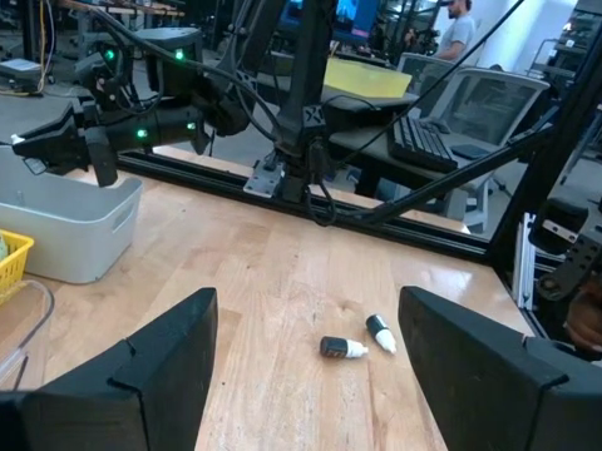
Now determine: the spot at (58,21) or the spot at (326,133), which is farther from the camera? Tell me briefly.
The spot at (58,21) is more distant.

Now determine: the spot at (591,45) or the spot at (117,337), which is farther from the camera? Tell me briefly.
The spot at (591,45) is more distant.

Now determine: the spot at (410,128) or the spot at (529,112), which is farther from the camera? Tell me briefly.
The spot at (529,112) is more distant.

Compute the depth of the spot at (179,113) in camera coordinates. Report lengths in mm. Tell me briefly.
It's 471mm away.

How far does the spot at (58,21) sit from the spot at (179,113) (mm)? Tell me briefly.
~4423mm

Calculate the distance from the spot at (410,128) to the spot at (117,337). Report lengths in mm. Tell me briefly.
The distance is about 909mm.

